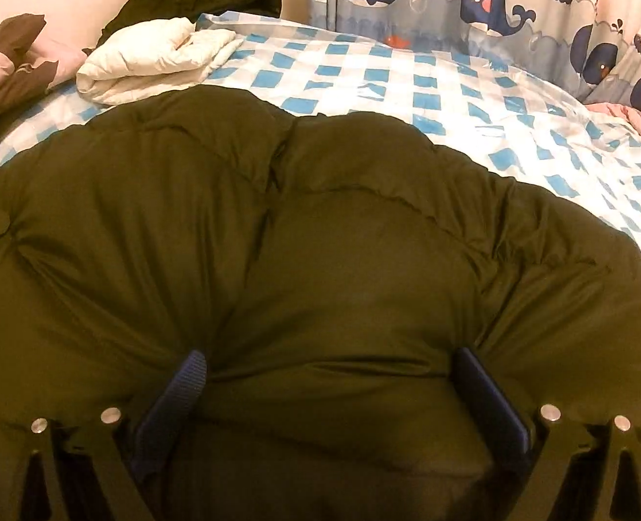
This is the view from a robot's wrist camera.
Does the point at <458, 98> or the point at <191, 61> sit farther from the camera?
the point at <458, 98>
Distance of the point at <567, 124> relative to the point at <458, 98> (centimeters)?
29.9 cm
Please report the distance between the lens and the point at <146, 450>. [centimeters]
6.1 cm
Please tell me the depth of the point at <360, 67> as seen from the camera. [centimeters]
60.1 cm
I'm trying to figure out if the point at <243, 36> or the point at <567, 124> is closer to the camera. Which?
the point at <567, 124>
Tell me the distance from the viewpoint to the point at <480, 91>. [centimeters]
55.4 cm
